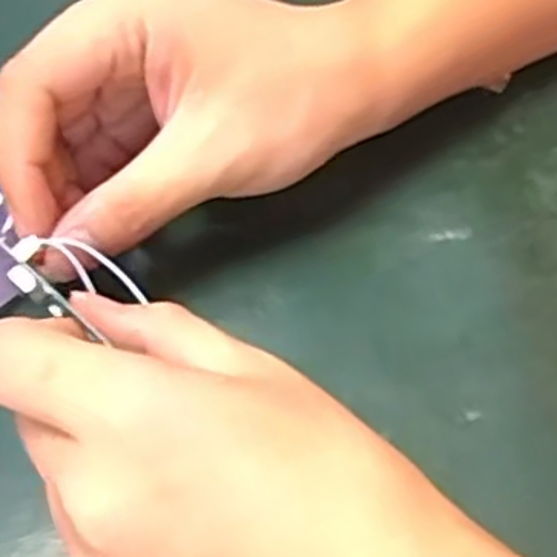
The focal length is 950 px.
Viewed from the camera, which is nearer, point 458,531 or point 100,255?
point 458,531

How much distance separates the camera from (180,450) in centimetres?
21.4

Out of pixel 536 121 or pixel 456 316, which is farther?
pixel 536 121

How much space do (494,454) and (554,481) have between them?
1.9 cm

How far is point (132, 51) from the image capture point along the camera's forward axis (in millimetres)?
285

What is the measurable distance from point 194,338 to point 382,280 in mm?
90

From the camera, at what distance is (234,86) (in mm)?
293

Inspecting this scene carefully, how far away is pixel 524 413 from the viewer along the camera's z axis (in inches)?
12.13

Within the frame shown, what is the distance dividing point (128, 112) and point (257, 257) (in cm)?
6.6

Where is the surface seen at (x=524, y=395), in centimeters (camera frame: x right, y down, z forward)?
(8.0, 3.8, 31.2)

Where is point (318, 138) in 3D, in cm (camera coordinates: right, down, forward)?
(1.3, -4.4, 30.8)

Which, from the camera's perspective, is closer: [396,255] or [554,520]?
[554,520]

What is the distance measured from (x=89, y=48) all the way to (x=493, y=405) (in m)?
0.167

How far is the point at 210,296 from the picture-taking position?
32.6 cm

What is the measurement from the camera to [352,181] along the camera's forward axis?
1.162 ft

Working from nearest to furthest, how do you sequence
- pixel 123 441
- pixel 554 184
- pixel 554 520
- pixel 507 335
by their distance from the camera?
pixel 123 441 < pixel 554 520 < pixel 507 335 < pixel 554 184

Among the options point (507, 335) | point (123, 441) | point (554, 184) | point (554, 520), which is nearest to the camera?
point (123, 441)

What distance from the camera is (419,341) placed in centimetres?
31.9

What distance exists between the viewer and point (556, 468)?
29.8 centimetres

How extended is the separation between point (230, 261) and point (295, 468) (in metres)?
0.124

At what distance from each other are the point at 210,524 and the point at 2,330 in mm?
71

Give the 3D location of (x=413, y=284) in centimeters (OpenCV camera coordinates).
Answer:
(4.6, 0.2, 33.0)

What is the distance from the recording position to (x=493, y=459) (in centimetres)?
29.9
